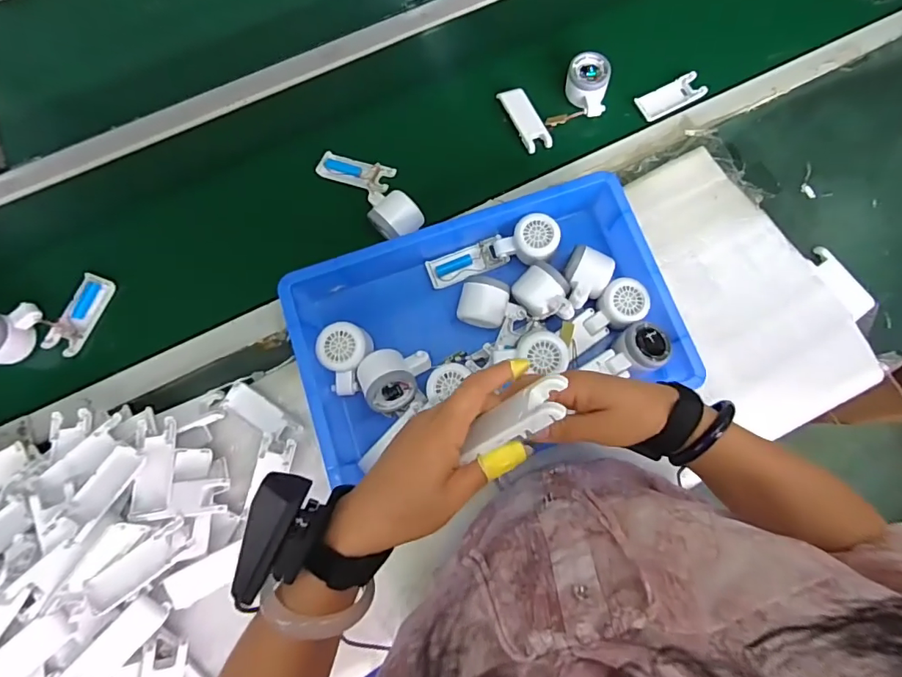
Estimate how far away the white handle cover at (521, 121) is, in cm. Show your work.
Opposite edges: (512, 89), (547, 148)
True span ≈ 9.9 cm
Span in pixels = √((547 − 512)² + (148 − 89)²) = 69 px
Focal length ≈ 490 px
Distance = focal length × true span / span in pixels = 490 × 9.9 / 69 = 70.3 cm
